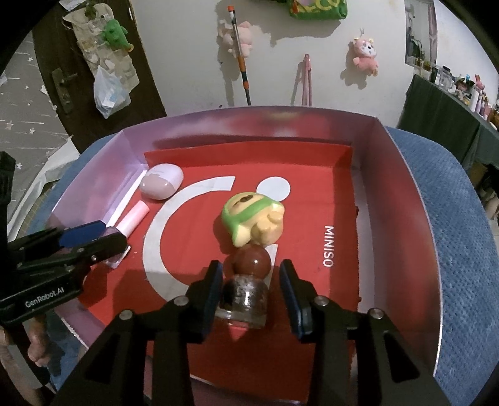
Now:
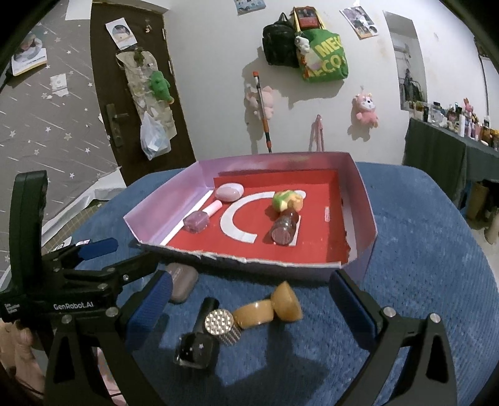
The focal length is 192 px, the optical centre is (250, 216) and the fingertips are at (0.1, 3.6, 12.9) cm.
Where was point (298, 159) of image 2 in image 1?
[278, 120]
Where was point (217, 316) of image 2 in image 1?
out of view
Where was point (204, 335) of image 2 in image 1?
out of view
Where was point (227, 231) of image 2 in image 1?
[151, 271]
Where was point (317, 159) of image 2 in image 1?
[314, 121]
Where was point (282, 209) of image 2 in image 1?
[240, 242]
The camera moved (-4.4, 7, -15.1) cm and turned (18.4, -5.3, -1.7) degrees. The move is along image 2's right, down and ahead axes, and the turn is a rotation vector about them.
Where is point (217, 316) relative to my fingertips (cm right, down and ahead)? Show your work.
Same point in image 1: out of view, so can't triangulate
Depth ~ 14.6 cm
Right of the camera ~ -2.7 cm
Down from the camera ~ 8.5 cm
Offset = (right, down, depth) - fingertips = (-2.7, 8.5, 14.6) - (0.1, 3.6, 12.9) = (-2.8, 4.9, 1.7) cm
Would the fingertips close on that exact spot? no
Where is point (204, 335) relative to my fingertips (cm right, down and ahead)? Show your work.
Same point in image 1: out of view, so can't triangulate
Depth ~ 14.0 cm
Right of the camera ~ -3.9 cm
Down from the camera ~ 10.3 cm
Offset = (right, down, depth) - fingertips = (-3.9, 10.3, 14.0) - (0.1, 3.6, 12.9) = (-4.0, 6.7, 1.1) cm
Would the fingertips close on that exact spot? no
